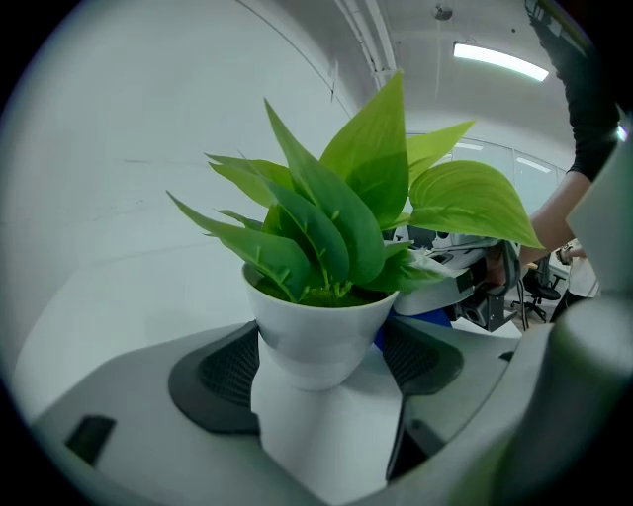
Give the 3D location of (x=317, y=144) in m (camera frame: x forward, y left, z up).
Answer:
(0.970, -0.007, 0.798)

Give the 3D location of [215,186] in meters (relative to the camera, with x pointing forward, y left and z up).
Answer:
(0.494, 0.401, 0.260)

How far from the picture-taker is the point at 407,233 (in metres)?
1.75

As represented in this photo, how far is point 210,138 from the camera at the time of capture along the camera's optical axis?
0.41 metres

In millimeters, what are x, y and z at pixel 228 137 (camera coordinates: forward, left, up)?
(476, 364, 474)

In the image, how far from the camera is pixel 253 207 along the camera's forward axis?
67.4cm

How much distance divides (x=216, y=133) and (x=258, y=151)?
8.66 inches

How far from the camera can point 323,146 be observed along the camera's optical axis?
1.04 metres

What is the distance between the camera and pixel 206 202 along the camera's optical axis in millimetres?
480

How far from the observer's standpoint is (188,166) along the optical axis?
0.39m

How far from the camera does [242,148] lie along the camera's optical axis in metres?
0.54

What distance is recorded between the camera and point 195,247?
1.559ft

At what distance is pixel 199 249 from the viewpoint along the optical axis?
0.49m
